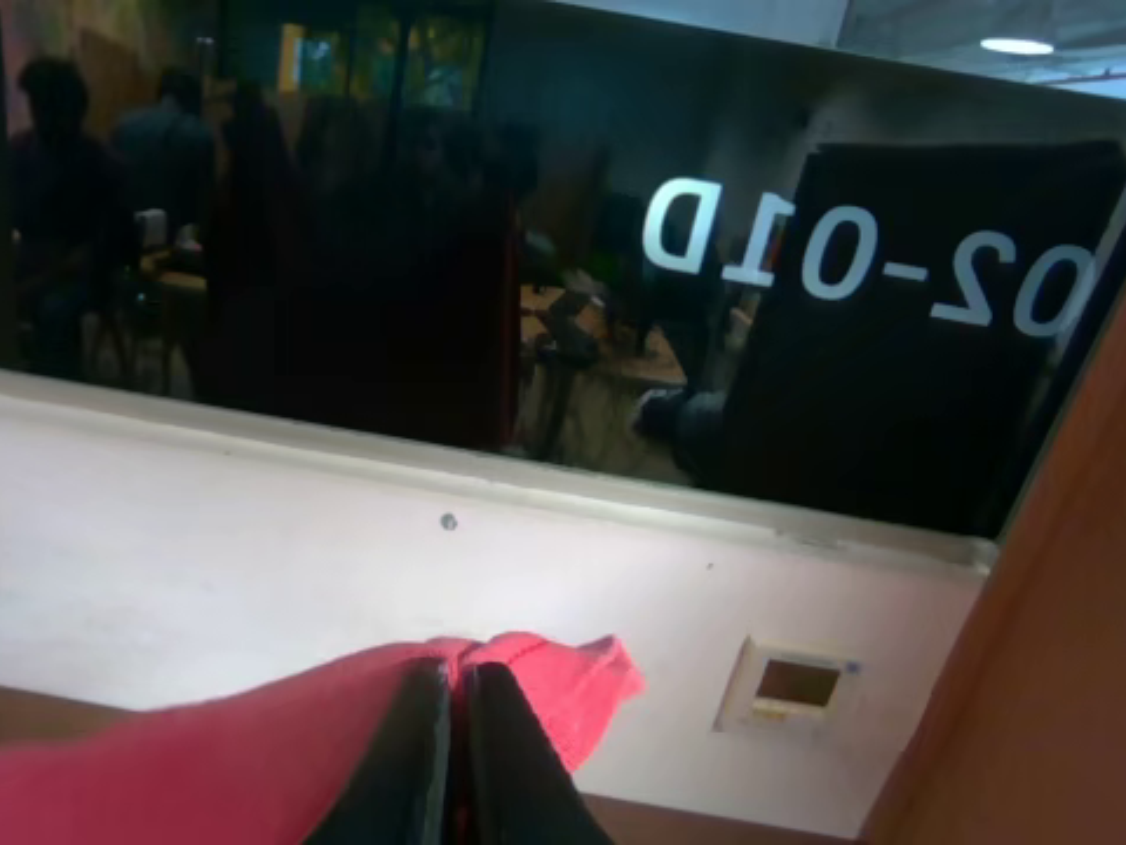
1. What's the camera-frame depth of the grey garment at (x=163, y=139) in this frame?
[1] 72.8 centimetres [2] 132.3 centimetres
1
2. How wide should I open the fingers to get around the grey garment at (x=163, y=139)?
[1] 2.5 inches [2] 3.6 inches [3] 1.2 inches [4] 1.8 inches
2
